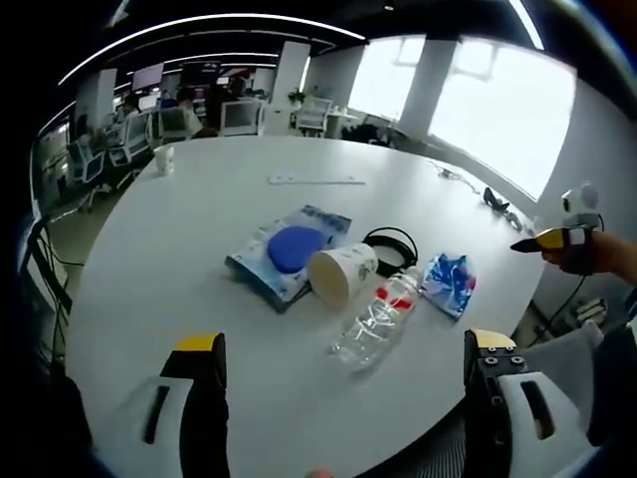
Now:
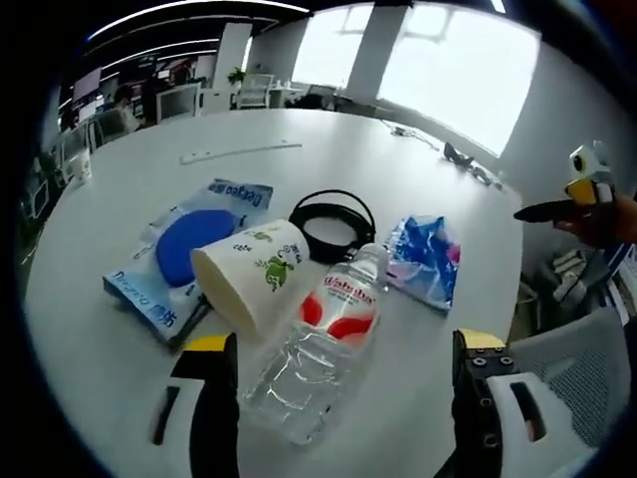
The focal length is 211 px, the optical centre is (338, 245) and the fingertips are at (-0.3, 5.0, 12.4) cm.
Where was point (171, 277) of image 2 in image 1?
[283, 266]
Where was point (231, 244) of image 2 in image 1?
[339, 252]
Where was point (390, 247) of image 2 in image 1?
[426, 271]
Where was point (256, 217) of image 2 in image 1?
[340, 239]
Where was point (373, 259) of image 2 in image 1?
[415, 275]
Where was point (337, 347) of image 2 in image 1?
[391, 320]
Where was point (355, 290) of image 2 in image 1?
[405, 288]
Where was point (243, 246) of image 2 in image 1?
[347, 255]
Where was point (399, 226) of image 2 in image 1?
[434, 259]
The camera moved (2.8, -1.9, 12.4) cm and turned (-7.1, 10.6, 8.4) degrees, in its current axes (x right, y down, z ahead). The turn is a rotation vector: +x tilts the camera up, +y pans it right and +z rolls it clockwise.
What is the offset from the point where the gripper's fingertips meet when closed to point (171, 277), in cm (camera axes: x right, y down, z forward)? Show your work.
Same point in image 1: (283, 266)
Lens distortion: too large to triangulate
Estimated depth ≈ 14.7 cm
Right of the camera ≈ -15.3 cm
Down from the camera ≈ 2.9 cm
Offset = (right, down, depth) - fingertips = (-15.3, 2.9, 14.7) - (-0.3, 5.0, 12.4) = (-15.0, -2.1, 2.3) cm
Between the fingers? no
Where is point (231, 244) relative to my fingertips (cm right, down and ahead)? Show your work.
Same point in image 1: (339, 252)
Lens distortion: too large to triangulate
Estimated depth ≈ 13.3 cm
Right of the camera ≈ -7.4 cm
Down from the camera ≈ -0.1 cm
Offset = (right, down, depth) - fingertips = (-7.4, -0.1, 13.3) - (-0.3, 5.0, 12.4) = (-7.1, -5.1, 0.9) cm
Between the fingers? no
